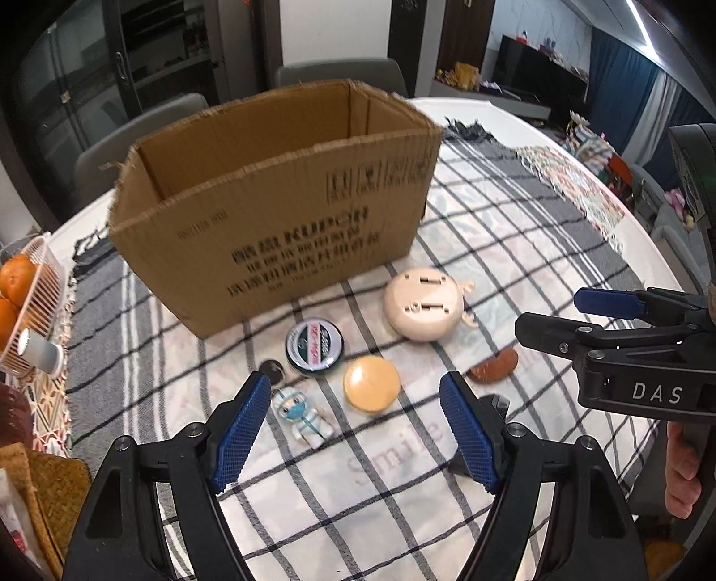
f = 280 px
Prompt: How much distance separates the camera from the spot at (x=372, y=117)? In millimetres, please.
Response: About 226 millimetres.

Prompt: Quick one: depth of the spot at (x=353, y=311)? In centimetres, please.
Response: About 25.3 centimetres from the camera.

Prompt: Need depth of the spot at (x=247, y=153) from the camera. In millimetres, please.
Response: Approximately 239 millimetres.

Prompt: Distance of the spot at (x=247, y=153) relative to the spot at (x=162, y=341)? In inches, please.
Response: Around 8.3 inches, point to point.

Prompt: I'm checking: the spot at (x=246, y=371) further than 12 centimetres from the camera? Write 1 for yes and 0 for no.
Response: 1

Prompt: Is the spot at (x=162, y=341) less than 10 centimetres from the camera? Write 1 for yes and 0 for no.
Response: 0

